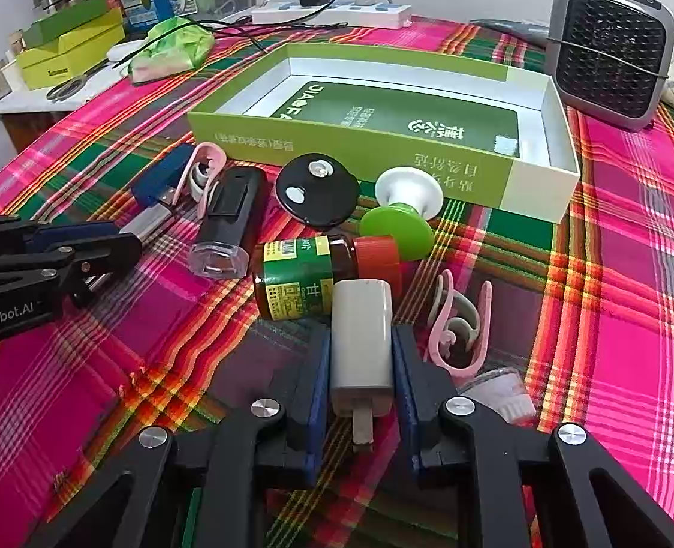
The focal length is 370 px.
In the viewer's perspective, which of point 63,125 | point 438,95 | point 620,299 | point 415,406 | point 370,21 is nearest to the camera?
point 415,406

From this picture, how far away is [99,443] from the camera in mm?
121

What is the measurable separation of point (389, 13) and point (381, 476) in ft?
1.711

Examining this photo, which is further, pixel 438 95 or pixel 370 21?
pixel 370 21

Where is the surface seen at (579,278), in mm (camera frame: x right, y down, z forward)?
(119, 5, 154)

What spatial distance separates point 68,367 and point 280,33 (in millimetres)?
495

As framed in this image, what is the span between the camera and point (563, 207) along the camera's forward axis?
0.550ft

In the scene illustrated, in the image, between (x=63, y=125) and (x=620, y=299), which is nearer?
(x=620, y=299)

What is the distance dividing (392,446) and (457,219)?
0.391 ft

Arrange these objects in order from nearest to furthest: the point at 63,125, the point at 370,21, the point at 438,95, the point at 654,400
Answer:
the point at 654,400 → the point at 438,95 → the point at 63,125 → the point at 370,21

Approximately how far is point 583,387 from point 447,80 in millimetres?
256

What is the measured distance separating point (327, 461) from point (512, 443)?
0.073 meters

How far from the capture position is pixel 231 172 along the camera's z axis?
193 mm

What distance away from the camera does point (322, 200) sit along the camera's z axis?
18.1 cm

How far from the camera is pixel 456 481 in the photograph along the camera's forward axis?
0.067 m

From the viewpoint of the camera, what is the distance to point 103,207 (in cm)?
21.7

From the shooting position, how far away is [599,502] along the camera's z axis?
4.8cm

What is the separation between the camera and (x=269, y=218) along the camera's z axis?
19.5 cm

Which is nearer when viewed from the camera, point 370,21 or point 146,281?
point 146,281

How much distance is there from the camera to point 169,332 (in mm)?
154

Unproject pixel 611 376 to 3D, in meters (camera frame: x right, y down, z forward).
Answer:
(0.116, 0.047, 0.121)

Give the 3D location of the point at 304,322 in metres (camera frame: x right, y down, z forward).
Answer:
(-0.014, 0.021, 0.155)

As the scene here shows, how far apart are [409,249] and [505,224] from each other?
0.212 ft
